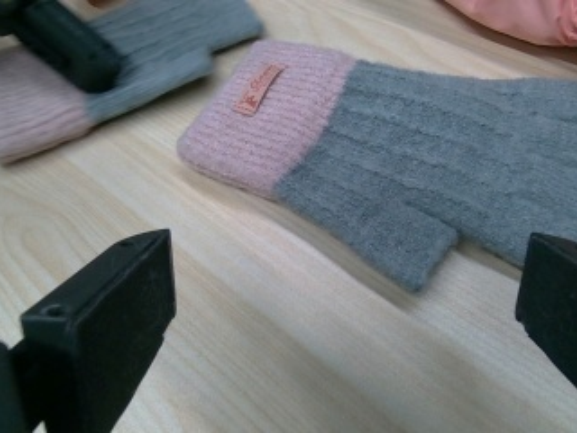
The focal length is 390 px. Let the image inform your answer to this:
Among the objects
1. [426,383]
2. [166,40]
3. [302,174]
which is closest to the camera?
[426,383]

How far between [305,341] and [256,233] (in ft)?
0.15

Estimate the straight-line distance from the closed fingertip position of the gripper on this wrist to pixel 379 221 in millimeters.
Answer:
34

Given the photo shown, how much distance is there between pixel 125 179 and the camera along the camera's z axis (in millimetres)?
180

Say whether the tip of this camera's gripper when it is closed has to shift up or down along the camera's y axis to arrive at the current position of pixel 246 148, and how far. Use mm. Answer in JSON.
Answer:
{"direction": "up", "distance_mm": 34}

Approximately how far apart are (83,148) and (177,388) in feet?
0.42

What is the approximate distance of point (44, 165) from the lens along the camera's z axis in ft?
0.63

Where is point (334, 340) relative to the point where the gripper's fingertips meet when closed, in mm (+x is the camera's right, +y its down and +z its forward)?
(1, 35, 18)

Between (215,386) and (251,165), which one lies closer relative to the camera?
(215,386)

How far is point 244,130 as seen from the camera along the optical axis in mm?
163

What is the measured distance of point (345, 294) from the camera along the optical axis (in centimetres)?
13.7

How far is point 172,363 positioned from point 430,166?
0.381 feet

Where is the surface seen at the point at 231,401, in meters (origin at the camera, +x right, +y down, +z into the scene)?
(-0.018, 0.059, 0.125)

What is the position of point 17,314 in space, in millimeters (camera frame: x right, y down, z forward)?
(-103, 38, 154)

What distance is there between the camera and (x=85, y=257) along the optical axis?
6.39 inches

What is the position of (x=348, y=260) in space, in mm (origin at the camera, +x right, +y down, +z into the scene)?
(22, 16, 144)

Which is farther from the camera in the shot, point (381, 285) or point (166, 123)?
point (166, 123)

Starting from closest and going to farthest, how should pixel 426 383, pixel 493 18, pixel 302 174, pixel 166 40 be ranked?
pixel 426 383 < pixel 302 174 < pixel 493 18 < pixel 166 40

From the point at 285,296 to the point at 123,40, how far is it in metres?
0.17

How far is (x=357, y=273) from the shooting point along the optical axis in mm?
141

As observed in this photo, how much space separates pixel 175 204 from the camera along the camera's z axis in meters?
0.17

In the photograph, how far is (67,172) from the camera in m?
0.19

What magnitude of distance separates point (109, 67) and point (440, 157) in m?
0.16

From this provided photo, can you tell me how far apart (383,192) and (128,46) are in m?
0.17

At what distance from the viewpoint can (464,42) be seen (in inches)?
7.62

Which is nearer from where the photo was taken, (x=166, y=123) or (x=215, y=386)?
(x=215, y=386)

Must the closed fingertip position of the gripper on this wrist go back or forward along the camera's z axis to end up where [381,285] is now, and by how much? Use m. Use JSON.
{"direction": "forward", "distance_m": 0.025}
